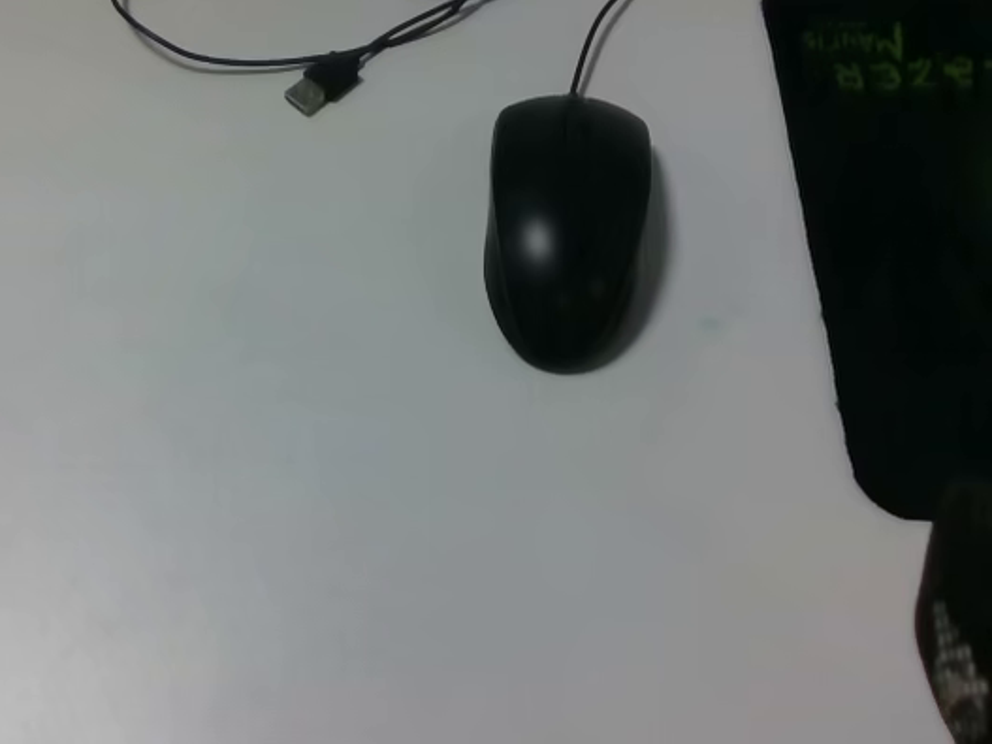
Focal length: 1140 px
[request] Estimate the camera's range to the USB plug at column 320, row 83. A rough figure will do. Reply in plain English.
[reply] About 18 inches.
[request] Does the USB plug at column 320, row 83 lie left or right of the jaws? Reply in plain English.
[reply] I'd say left.
